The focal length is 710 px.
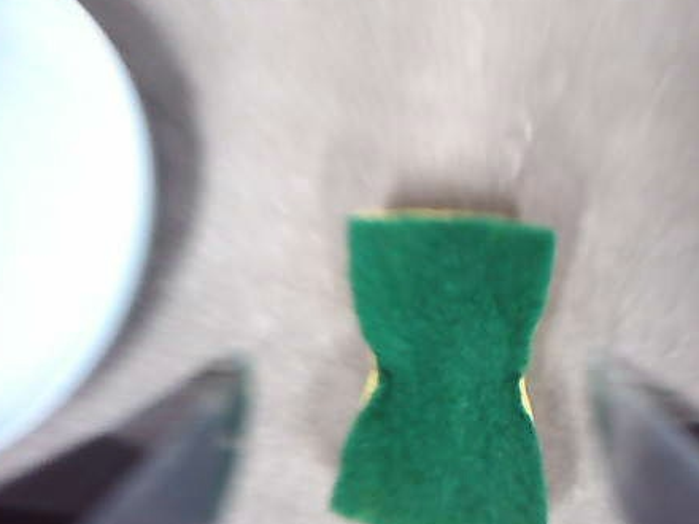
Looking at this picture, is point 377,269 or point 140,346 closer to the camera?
point 377,269

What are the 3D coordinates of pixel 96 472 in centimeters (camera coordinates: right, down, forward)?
(-3.0, 2.5, 9.0)

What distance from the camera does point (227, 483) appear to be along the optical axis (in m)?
0.119

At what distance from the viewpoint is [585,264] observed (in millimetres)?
244

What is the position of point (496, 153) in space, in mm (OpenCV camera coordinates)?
(53, -39, 253)

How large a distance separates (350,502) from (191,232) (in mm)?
115

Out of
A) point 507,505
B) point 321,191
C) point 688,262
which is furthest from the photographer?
point 321,191

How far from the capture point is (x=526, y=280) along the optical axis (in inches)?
8.59

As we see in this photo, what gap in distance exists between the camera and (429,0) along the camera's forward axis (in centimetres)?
26.2

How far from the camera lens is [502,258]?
0.216 m

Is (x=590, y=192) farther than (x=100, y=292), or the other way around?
(x=100, y=292)

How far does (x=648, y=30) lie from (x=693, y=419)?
0.616 ft

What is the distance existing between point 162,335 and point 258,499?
68 millimetres

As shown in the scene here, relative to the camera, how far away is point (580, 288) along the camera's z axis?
0.800 feet

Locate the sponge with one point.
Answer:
(450, 375)

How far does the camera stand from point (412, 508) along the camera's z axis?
0.218 m

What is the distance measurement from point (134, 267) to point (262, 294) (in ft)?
0.147

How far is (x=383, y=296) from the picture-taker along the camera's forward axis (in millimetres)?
225
